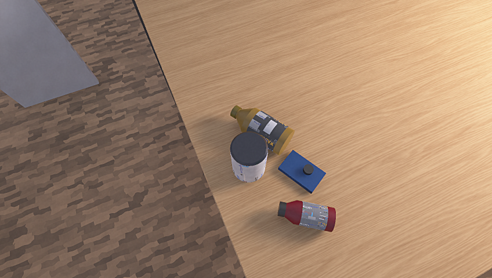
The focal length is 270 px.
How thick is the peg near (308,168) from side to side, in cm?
2.2

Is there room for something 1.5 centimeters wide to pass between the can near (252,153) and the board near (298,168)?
yes

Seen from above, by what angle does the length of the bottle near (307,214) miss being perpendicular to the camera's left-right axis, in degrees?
78

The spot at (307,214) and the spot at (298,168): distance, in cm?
11.3

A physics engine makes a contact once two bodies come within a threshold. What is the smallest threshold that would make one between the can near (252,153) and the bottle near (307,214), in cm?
6.8

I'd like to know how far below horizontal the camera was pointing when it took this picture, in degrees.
63

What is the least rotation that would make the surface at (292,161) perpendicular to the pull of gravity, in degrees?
0

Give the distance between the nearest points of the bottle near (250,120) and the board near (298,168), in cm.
1.5

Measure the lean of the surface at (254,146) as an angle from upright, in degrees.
90

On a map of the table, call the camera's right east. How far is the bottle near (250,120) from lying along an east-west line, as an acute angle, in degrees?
36

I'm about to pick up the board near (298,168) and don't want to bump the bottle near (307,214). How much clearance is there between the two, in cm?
2.9

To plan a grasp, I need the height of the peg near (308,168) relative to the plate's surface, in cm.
1.1

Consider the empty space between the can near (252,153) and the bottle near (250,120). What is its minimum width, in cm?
1.7

